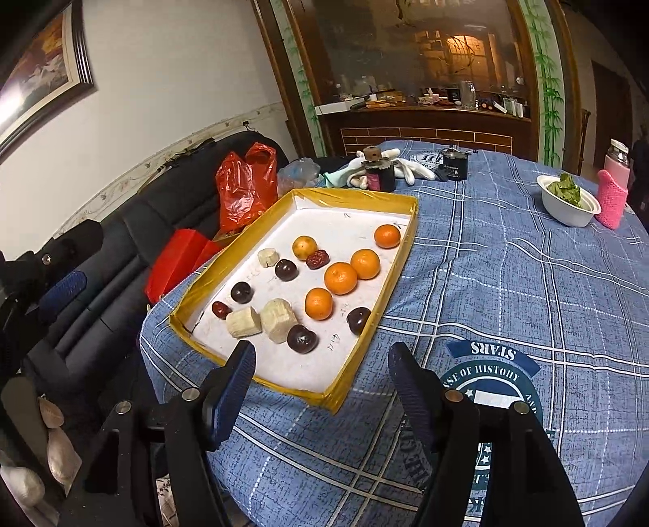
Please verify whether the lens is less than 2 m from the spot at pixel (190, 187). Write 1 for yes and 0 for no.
1
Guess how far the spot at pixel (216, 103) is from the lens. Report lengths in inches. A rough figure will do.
about 47 in
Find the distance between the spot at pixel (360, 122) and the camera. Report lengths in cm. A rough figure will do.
about 118 cm
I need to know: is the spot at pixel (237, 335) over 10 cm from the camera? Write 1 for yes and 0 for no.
1
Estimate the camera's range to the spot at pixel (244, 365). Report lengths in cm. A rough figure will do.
about 10 cm
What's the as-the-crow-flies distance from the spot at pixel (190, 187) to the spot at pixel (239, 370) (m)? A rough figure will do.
about 1.25 m
